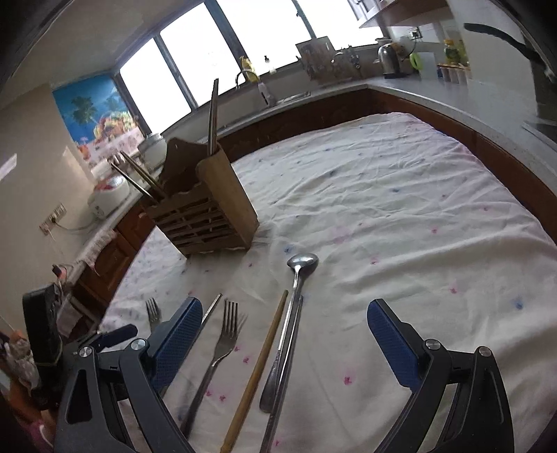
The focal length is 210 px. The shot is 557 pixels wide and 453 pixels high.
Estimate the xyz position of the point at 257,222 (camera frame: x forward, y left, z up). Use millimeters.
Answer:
(331, 40, 25)

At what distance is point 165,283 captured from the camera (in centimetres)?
32.1

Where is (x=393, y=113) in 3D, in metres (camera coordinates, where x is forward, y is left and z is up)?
(0.458, -0.305, 0.343)

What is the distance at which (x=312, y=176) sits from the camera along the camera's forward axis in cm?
38.1

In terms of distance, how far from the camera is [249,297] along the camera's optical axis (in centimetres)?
23.6

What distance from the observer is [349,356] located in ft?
0.478

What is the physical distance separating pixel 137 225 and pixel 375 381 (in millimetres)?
1286

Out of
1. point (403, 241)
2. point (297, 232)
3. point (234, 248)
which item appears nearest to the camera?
point (403, 241)

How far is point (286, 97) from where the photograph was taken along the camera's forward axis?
4.847 ft

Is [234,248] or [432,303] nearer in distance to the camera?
[432,303]

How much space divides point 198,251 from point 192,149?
162 millimetres

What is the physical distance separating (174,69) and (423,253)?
2.380 metres

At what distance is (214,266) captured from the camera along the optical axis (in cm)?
30.2

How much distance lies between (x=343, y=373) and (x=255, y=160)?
53.9 cm

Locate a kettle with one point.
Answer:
(390, 59)

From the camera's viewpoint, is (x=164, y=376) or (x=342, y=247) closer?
(x=164, y=376)

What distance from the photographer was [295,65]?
51.10 inches

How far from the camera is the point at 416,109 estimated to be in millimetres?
496
